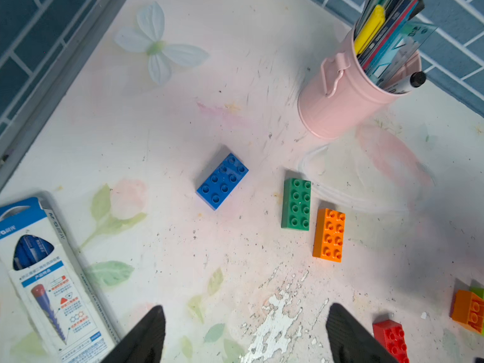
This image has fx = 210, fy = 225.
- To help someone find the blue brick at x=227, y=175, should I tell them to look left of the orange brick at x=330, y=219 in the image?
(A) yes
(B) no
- A
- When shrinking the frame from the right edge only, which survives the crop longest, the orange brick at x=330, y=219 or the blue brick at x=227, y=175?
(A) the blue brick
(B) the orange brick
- A
